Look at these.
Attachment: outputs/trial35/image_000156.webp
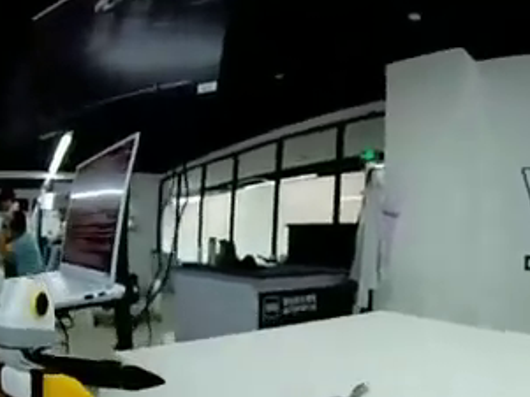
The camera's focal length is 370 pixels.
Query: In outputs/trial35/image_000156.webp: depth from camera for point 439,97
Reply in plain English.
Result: The depth of point 439,97 is 2.68 meters.
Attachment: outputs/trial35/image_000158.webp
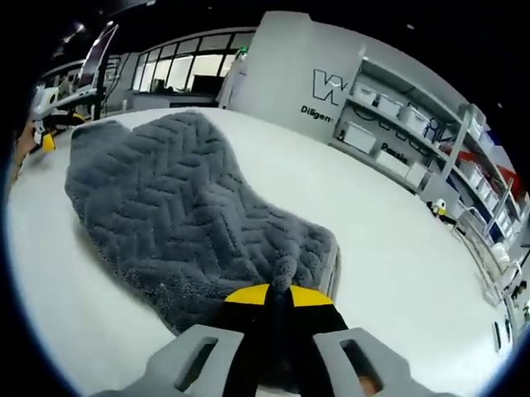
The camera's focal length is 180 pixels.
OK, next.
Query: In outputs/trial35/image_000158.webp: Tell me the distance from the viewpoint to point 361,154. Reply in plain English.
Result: The z-distance from the camera to point 361,154 is 1.80 meters.
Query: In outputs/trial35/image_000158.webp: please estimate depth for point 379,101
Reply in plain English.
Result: The camera's distance to point 379,101 comes out to 1.47 meters.
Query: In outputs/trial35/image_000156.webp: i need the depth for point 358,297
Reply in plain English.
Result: The distance between the lens and point 358,297 is 2.59 meters.
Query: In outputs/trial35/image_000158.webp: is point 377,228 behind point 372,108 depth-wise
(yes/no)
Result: no
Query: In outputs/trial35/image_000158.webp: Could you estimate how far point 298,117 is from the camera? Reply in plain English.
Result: The depth of point 298,117 is 2.34 meters.
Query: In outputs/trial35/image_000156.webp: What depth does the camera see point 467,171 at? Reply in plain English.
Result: The z-distance from the camera to point 467,171 is 2.45 meters.
